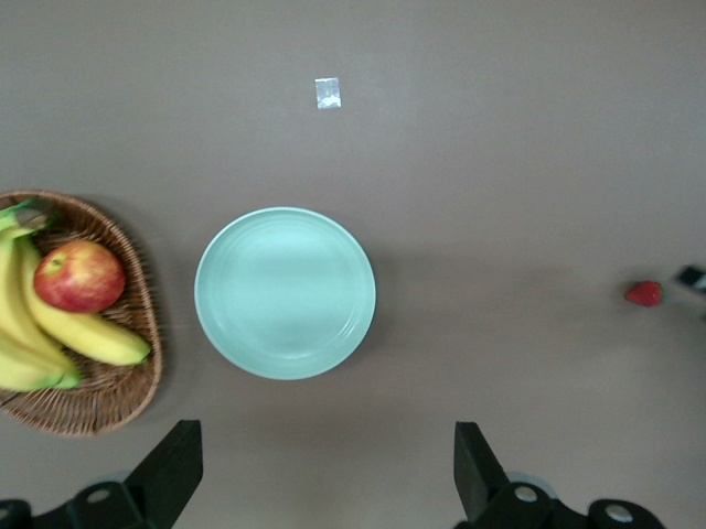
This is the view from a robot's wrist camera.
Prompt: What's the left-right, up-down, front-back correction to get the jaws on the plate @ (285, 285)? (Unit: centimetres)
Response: Left by 7.2 centimeters, up by 1.4 centimeters, forward by 32.8 centimeters.

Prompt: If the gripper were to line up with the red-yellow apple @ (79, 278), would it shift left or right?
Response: Left.

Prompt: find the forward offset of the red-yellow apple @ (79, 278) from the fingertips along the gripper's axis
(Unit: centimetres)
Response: Approximately 24.6 centimeters.

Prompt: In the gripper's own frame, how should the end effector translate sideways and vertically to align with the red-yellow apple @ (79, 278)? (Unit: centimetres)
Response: Left by 25.6 centimeters, up by 3.2 centimeters.

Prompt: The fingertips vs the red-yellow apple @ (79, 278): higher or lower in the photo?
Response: Lower.

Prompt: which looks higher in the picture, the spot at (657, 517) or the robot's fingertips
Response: The robot's fingertips.

